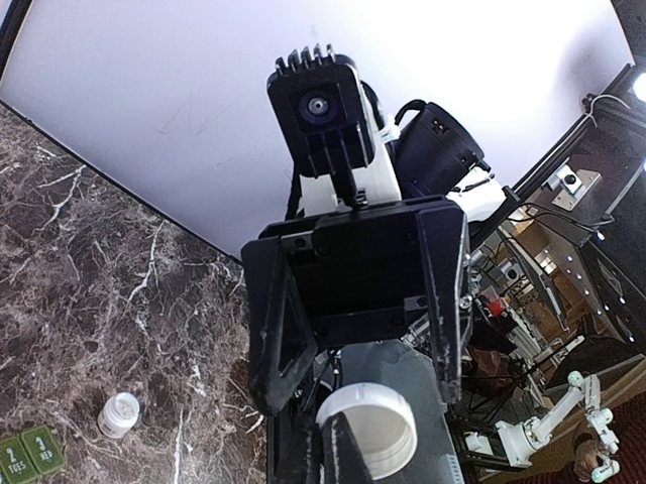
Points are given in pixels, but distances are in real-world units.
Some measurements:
Measured point to point, pixel (605, 258) and pixel (78, 269) are 560.2 centimeters apart.
Of pixel (121, 285) and pixel (193, 70), the camera is farther from pixel (193, 70).
Of pixel (605, 258) and pixel (78, 269), nearest the camera position is pixel (78, 269).
Pixel (82, 383) has a depth from the camera of 27.8 centimeters.
